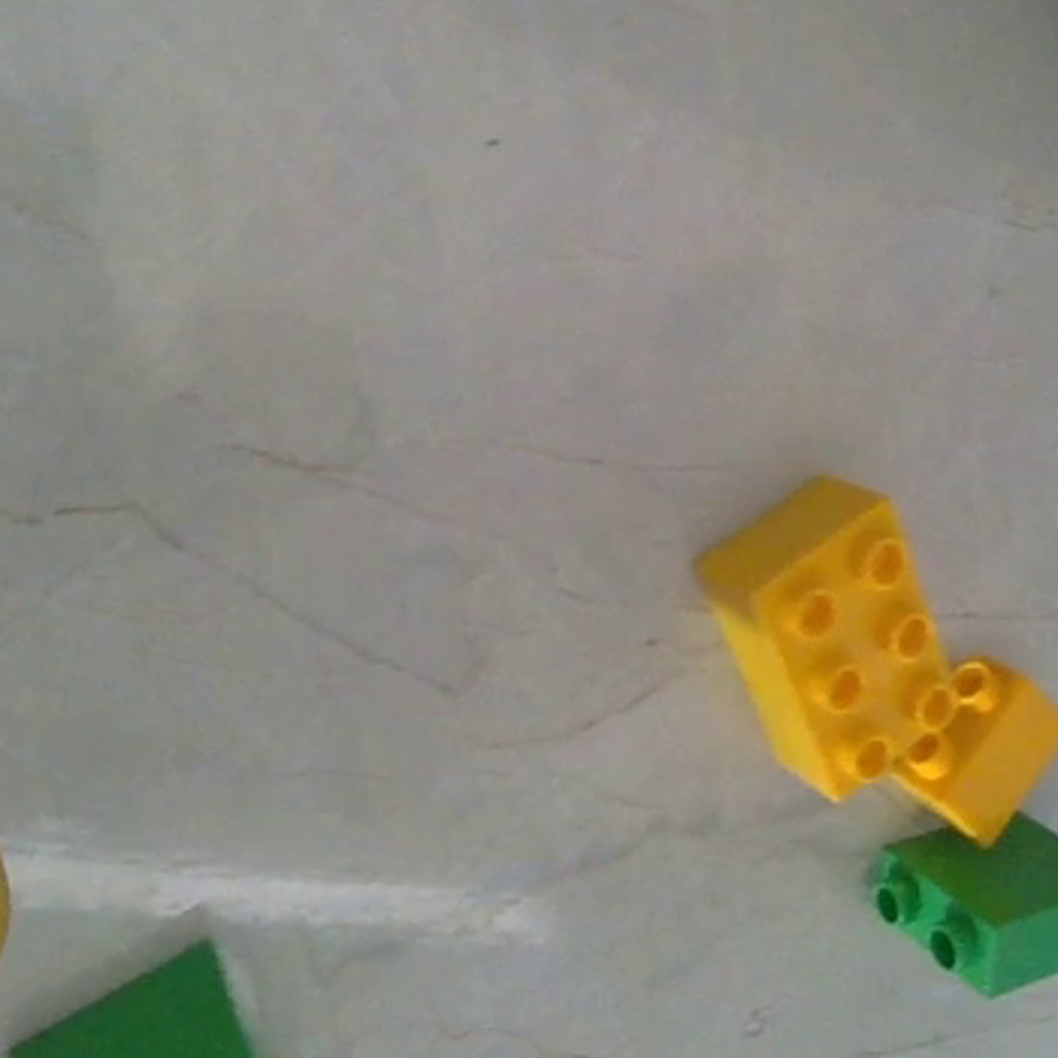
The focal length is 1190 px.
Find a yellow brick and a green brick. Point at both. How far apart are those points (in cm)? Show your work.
Yellow brick: at (875, 660), depth: about 20.9 cm
Green brick: at (1002, 902), depth: about 22.6 cm
Gap across the image: about 5.8 cm
Depth gap = 22.6 - 20.9 = 1.7 cm
Straight-line distance = sqrt(gap across the image^2 + depth gap^2) = sqrt(5.8^2 + 1.7^2) = 6.0 cm
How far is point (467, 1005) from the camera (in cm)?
20.6
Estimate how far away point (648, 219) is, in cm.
19.8
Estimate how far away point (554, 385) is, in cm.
19.5
